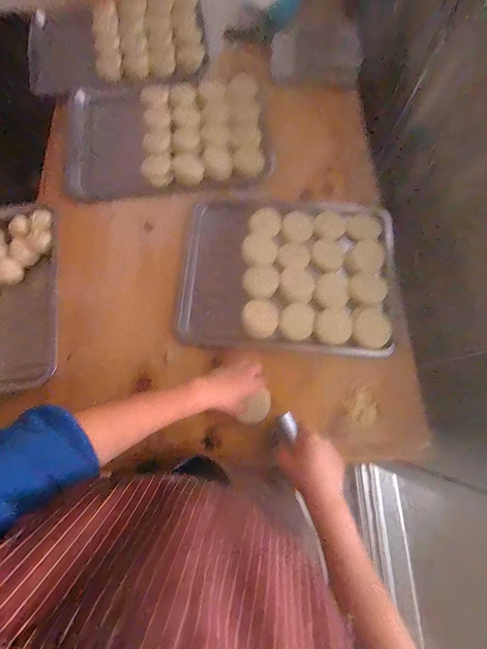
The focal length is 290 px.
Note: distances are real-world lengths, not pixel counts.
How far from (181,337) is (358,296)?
36.1 cm

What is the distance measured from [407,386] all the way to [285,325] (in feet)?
0.818

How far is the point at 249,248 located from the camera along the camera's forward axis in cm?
60.3

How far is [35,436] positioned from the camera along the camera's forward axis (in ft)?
1.051

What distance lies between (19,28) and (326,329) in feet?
3.776

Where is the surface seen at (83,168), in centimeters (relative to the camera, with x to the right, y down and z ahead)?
(-37.9, -36.7, 68.9)

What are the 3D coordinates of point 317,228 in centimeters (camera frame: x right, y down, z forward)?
(16.2, -21.0, 63.9)

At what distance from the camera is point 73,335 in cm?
58.1

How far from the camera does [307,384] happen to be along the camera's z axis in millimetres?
548

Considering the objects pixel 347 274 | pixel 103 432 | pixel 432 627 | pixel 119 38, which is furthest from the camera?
pixel 432 627

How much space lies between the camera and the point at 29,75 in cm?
84.2

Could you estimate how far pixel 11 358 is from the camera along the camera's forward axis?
0.569 m

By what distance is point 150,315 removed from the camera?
590 mm

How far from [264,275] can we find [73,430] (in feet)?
1.338

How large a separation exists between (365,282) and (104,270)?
532 mm

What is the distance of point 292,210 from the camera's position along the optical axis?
0.646 m

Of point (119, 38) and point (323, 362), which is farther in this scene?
point (119, 38)

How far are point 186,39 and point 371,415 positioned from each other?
104.1cm

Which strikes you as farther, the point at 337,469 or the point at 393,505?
the point at 393,505

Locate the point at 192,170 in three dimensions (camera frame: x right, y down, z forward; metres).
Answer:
(-0.116, -0.351, 0.665)

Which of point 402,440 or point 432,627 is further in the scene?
point 432,627

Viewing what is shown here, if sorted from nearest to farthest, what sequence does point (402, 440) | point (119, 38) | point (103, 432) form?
point (103, 432) < point (402, 440) < point (119, 38)

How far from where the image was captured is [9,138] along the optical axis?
2.866 ft
